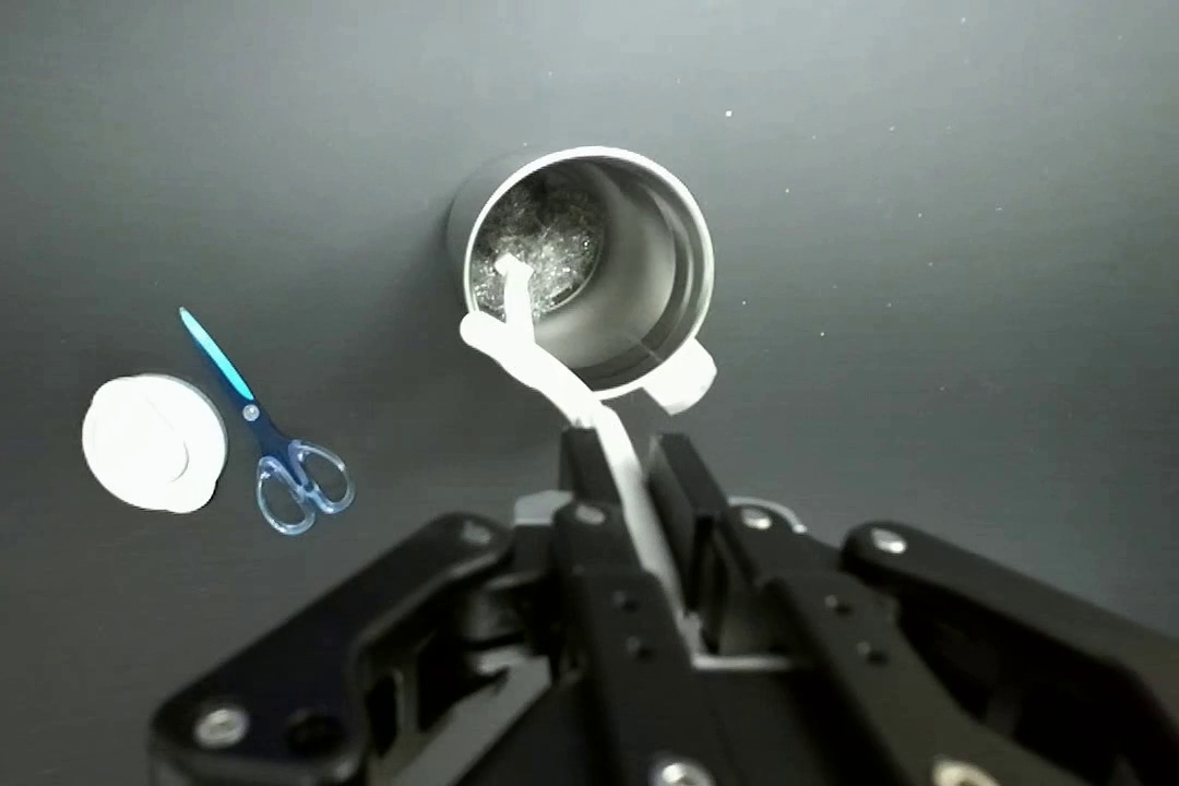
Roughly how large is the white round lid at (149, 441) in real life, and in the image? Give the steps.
Real size ~ 8.7 cm
Endpoints: (82, 433), (225, 450)
Apparent size = sqrt((225 - 82)**2 + (450 - 433)**2) = 144 px
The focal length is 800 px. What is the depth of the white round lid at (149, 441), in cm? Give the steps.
Depth = focal length * real size / apparent size = 800 * 8.7 / 144 = 48.3 cm
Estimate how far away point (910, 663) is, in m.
0.088
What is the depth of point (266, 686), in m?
0.089
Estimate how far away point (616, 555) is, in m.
0.117
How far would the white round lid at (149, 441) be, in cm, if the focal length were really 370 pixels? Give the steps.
Depth = focal length * real size / apparent size = 370 * 8.7 / 144 = 22.4 cm
